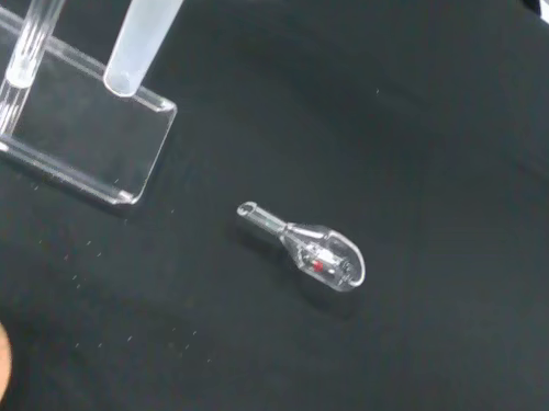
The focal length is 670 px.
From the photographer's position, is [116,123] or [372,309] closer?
[116,123]

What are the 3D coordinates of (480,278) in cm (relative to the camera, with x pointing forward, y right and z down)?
(59.0, 18.2, 6.5)

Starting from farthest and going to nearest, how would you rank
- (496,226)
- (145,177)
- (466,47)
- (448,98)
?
(466,47), (448,98), (496,226), (145,177)

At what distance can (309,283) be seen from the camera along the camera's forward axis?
48.5 cm

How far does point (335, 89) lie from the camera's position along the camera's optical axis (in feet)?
2.02

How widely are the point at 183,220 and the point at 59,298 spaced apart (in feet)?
0.33

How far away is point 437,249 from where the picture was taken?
1.901ft

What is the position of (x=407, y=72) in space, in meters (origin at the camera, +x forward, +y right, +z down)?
(0.694, 0.138, -0.138)

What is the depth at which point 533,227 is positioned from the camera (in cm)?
67.5

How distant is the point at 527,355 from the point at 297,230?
0.808 feet

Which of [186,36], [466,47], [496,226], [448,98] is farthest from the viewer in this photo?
[466,47]

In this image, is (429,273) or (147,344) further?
(429,273)

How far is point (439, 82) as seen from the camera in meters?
0.72

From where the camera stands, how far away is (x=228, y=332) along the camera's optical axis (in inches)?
16.98

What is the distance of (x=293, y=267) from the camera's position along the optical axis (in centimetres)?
48.5

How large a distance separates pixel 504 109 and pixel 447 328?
33.1cm

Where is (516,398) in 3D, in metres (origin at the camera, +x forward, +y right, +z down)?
(0.541, 0.195, 0.156)

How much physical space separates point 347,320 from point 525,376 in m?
0.18

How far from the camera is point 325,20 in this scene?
66.1cm

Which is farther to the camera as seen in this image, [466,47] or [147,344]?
[466,47]

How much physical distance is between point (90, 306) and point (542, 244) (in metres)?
0.47

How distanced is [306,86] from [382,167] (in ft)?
0.33

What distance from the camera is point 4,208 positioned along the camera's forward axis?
39.4 cm
